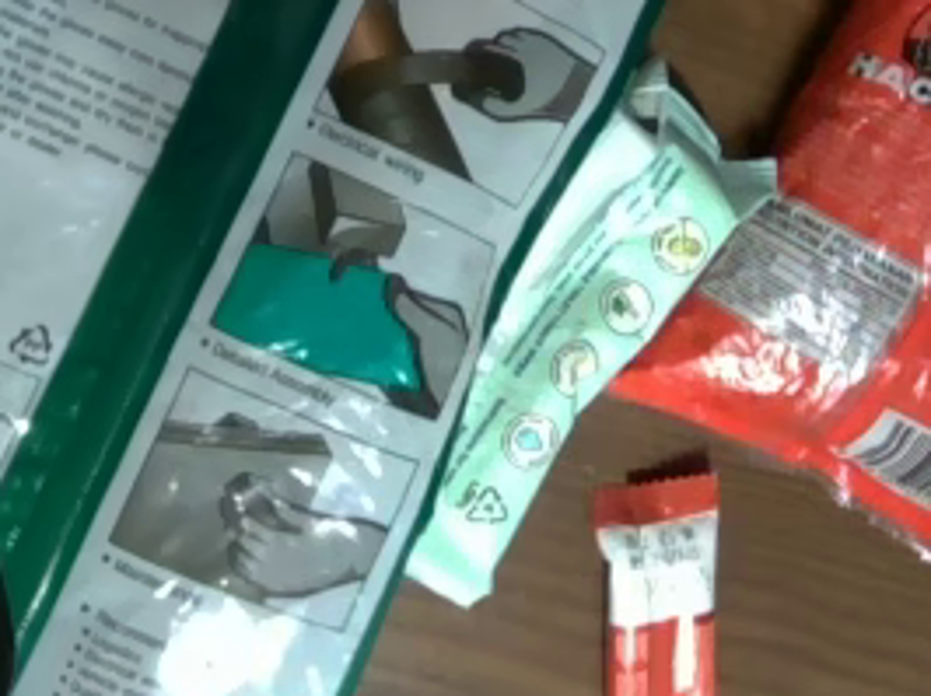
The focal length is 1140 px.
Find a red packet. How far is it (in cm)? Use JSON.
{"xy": [652, 515], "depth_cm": 28.4}
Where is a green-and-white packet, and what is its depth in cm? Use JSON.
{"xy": [652, 204], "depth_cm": 25.5}
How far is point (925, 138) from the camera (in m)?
0.26
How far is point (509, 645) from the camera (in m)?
0.28
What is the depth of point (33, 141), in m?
0.23
